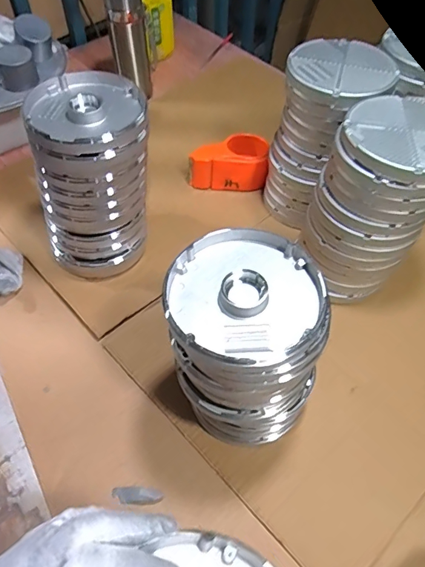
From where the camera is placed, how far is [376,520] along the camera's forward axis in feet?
1.504

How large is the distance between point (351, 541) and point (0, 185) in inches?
27.69

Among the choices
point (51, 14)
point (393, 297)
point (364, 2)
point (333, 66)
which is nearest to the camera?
point (333, 66)

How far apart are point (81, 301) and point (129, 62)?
50.5 cm

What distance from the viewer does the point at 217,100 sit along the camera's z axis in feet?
2.848

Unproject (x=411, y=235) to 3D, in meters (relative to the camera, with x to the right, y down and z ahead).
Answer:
(0.235, -0.056, 0.518)

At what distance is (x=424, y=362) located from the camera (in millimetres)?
558

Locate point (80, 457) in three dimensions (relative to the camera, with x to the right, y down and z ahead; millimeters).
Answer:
(-149, 197, 497)

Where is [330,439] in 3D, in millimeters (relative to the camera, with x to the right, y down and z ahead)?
(137, 180, 506)

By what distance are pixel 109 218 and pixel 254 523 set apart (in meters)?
0.389

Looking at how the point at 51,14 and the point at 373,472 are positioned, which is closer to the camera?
the point at 373,472

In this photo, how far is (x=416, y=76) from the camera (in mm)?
565

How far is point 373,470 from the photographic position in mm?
488

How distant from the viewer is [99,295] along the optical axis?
61.1cm

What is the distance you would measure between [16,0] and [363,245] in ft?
2.871

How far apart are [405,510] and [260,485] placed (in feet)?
0.504

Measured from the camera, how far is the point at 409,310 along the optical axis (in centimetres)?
59.8

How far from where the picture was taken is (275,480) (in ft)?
1.573

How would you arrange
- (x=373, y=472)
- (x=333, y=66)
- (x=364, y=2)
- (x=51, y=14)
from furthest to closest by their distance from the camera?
(x=364, y=2), (x=51, y=14), (x=333, y=66), (x=373, y=472)

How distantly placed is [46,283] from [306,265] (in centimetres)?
38.5

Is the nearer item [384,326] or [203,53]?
[384,326]

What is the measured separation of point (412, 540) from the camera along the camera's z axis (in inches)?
17.54

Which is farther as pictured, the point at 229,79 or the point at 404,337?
the point at 229,79
